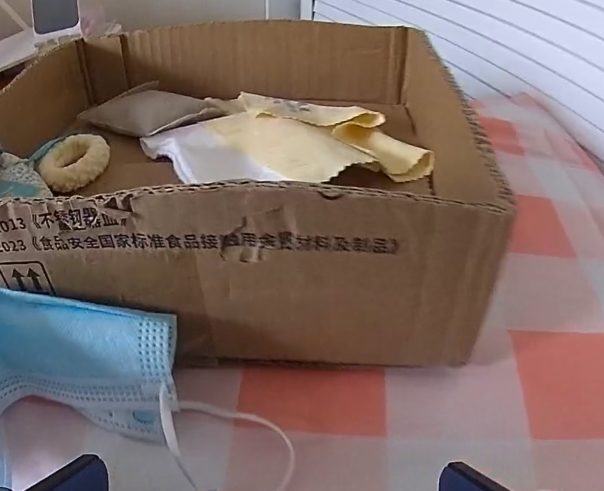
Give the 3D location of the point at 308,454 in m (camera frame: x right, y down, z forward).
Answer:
(0.003, 0.071, 0.168)

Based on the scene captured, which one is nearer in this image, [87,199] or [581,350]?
[87,199]

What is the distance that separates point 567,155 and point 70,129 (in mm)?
365

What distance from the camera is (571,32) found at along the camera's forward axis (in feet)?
1.245

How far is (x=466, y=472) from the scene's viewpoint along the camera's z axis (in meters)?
0.116

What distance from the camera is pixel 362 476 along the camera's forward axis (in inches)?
6.35

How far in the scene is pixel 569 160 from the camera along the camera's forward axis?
349 millimetres

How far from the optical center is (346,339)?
18.1 centimetres

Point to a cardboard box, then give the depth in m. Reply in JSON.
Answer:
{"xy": [328, 285], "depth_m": 0.165}

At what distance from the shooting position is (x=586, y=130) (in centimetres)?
39.4

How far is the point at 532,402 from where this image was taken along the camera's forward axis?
0.598 ft

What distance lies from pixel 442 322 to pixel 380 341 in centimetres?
2.4

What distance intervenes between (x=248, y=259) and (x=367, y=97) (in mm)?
252

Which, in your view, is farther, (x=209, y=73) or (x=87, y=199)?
(x=209, y=73)

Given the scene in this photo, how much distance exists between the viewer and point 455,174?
0.724 feet

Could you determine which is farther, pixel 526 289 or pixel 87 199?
pixel 526 289

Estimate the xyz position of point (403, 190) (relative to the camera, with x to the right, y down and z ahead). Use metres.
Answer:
(0.052, -0.029, 0.261)

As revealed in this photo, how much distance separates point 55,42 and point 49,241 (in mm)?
585

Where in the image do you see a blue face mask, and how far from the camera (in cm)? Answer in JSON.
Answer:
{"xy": [16, 368], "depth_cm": 16.3}
